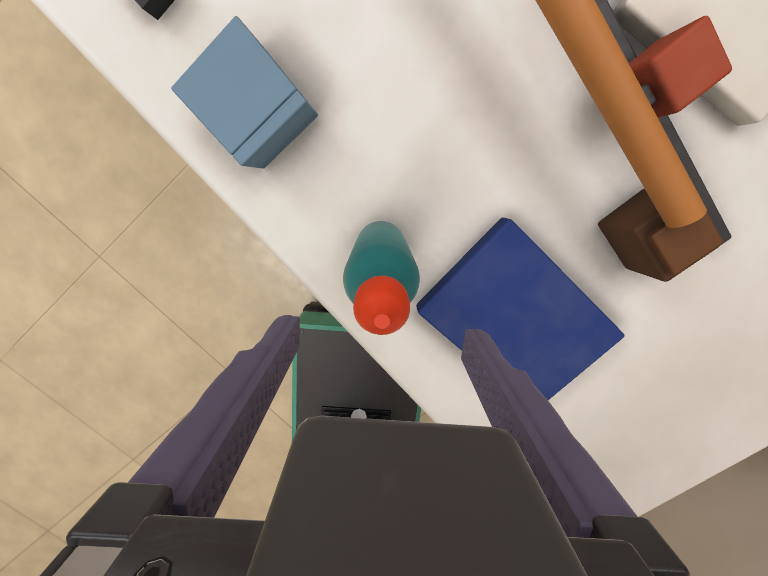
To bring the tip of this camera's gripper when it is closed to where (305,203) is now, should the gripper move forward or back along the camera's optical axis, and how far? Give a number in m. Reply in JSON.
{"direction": "forward", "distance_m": 0.197}

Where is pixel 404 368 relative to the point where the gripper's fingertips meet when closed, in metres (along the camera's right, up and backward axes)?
(0.027, -0.077, -0.258)

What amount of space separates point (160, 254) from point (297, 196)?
1006 mm

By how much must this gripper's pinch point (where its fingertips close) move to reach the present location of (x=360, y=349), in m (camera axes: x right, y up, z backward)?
(-0.067, -0.153, -0.801)

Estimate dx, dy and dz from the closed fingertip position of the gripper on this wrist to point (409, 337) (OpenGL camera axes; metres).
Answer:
(0.032, -0.036, -0.245)

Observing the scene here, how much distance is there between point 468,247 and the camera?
38.0 centimetres

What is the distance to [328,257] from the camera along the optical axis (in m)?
0.381

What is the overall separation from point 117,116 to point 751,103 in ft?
4.503

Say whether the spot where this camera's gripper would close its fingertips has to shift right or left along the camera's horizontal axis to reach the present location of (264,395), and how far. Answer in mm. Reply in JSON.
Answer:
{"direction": "left", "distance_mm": 39}

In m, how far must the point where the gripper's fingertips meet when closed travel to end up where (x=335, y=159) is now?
0.248

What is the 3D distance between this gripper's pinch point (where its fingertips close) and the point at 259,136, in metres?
0.224

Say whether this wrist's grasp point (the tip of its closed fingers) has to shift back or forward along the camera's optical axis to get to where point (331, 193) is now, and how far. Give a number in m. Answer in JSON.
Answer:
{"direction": "forward", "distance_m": 0.194}

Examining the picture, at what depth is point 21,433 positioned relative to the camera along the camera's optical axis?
132.9cm

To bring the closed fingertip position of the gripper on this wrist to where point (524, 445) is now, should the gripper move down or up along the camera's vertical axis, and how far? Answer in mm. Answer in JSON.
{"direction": "down", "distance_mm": 21}

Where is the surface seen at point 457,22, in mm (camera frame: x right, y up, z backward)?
(69, 250, -316)

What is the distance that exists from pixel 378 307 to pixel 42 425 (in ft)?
6.037

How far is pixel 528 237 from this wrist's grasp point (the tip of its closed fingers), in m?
0.250

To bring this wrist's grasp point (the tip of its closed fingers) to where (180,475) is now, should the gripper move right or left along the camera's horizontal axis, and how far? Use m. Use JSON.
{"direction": "left", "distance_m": 0.043}

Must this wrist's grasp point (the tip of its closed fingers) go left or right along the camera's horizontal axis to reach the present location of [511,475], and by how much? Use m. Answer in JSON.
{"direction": "right", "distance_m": 0.016}

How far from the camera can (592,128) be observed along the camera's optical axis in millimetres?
344
